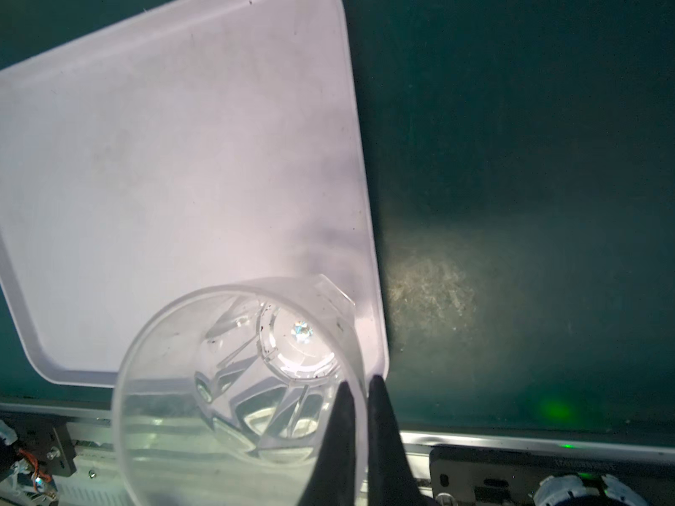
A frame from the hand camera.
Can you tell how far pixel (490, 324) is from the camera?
0.186 metres from the camera.

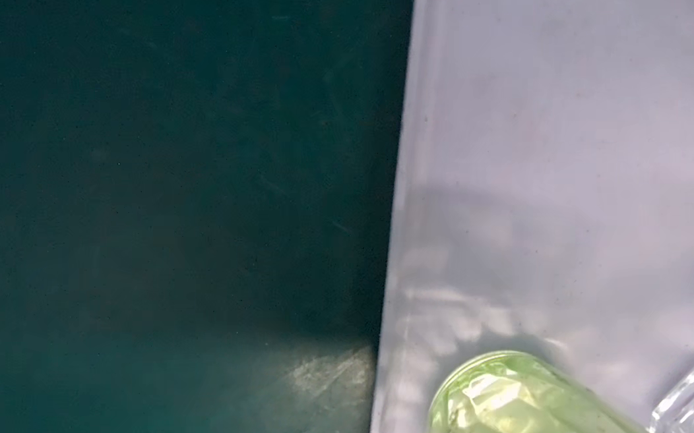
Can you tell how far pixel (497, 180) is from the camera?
0.132 metres from the camera.

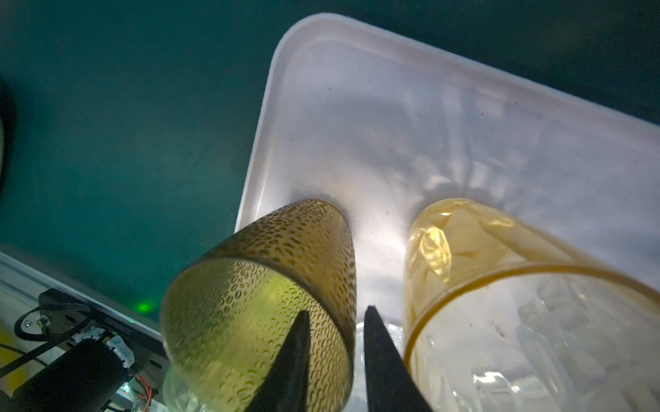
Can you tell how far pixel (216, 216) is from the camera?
0.195 metres from the camera.

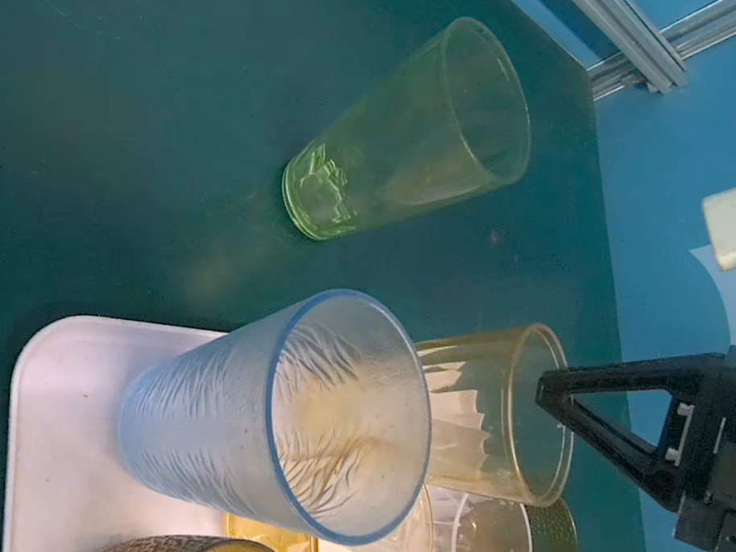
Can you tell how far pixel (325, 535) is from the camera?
0.164 metres from the camera.

